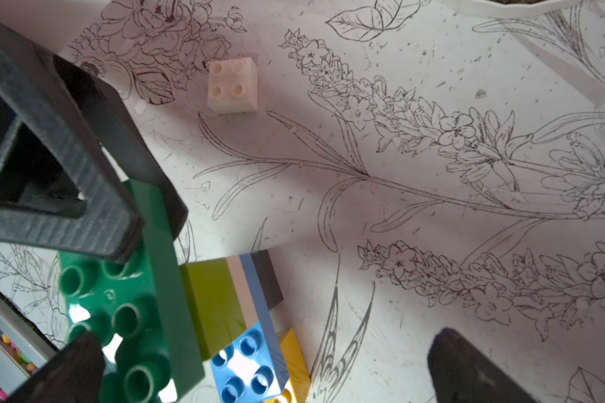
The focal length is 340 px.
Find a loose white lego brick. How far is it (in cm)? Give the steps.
Position in the image: (231, 84)
Edge pixels: (207, 85), (258, 85)
Span in the image = 258 − 207 = 51 px
Real span ≈ 3.7 cm
Depth = focal length × real span ÷ span in the image = 340 × 3.7 ÷ 51 = 24.7 cm
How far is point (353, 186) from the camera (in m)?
0.23
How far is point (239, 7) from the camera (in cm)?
27.7
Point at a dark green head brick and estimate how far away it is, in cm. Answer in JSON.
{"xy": [131, 321], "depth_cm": 10.2}
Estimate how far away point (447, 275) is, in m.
0.20
